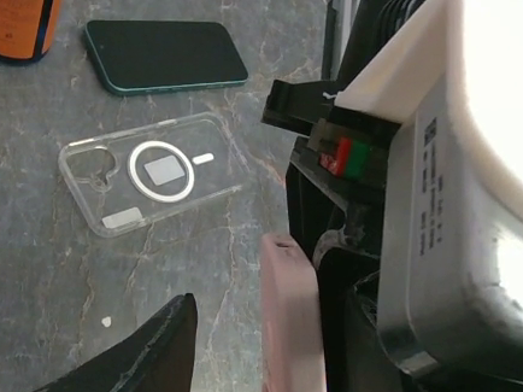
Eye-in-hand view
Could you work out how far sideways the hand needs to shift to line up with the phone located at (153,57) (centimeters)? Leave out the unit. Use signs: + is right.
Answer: -10.5
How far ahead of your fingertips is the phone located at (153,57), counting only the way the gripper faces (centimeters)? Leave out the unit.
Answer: 33.3
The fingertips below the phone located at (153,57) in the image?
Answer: yes
